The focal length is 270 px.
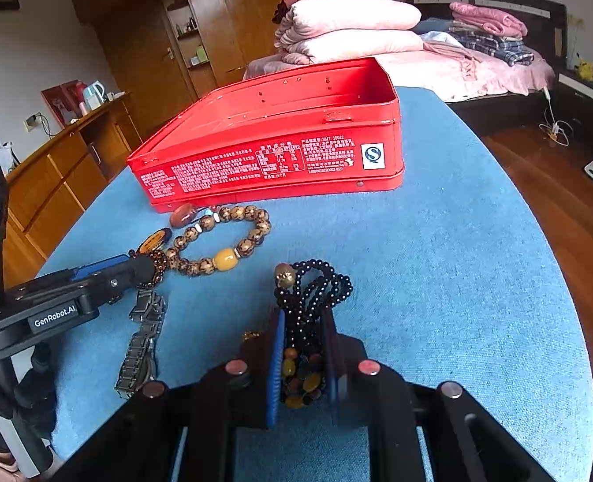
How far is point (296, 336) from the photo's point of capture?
10.9cm

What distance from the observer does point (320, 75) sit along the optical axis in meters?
0.33

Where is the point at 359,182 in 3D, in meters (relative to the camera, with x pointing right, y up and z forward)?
(0.046, 0.043, 0.192)

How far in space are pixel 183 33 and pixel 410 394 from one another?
381.3 cm

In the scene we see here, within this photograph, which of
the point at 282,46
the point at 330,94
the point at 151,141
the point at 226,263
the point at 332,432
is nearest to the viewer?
the point at 332,432

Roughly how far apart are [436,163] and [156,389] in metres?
0.24

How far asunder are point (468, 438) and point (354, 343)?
5.0 centimetres

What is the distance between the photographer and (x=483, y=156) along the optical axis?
7.96 inches

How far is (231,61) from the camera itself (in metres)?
2.73

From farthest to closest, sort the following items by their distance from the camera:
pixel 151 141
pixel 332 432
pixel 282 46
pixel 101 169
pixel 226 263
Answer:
pixel 101 169 > pixel 282 46 > pixel 151 141 > pixel 226 263 > pixel 332 432

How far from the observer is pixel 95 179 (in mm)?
1086

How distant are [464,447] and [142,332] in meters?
0.17

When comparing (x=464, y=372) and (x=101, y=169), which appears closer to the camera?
(x=464, y=372)

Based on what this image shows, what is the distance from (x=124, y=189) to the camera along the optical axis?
35.6 centimetres

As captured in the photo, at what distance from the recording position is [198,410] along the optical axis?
0.176ft

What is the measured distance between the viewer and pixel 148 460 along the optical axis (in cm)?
3.8

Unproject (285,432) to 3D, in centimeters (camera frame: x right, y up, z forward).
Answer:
(-0.5, -8.2, 9.5)

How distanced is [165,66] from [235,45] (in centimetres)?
109.5

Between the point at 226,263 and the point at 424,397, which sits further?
the point at 226,263

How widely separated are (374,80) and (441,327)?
0.32 m

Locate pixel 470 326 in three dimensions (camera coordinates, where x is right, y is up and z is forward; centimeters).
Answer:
(8.4, -4.1, 10.6)

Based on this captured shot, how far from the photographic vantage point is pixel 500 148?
3.480 feet

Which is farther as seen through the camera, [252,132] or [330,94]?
[330,94]
